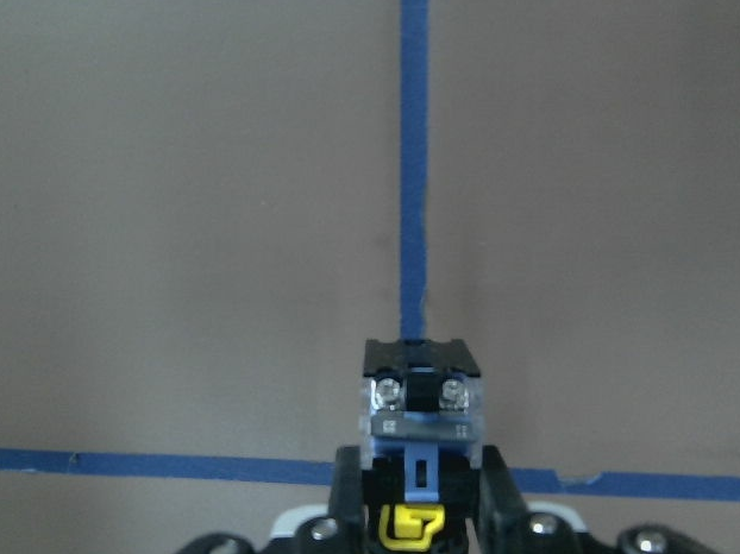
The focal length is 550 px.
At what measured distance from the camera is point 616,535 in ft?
0.68

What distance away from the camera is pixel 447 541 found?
140mm

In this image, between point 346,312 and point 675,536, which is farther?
point 346,312

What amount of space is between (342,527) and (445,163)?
13.1 centimetres

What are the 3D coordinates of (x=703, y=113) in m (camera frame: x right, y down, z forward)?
(0.114, -0.056, 0.188)

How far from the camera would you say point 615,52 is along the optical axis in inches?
7.44

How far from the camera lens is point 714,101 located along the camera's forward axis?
0.614 feet

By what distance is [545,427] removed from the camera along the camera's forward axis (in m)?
0.21

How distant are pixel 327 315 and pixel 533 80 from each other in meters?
0.11

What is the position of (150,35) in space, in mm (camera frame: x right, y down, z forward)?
(-81, -90, 206)

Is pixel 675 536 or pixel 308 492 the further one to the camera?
pixel 308 492

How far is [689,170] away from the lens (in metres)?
0.19

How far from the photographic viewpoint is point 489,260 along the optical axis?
20.1cm

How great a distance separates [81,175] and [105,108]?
0.03 meters

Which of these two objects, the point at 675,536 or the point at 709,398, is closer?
the point at 675,536

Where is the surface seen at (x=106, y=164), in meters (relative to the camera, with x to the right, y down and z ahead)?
(-0.101, -0.043, 0.214)

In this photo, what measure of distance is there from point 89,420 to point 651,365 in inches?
8.66

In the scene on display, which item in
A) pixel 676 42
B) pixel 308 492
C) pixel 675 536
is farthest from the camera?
pixel 308 492

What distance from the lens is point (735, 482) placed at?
20.0cm

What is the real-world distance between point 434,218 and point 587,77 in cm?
7.1

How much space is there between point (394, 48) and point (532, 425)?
14.7 centimetres

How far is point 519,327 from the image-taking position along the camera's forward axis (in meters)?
0.20

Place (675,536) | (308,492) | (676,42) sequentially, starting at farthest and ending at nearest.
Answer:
1. (308,492)
2. (676,42)
3. (675,536)
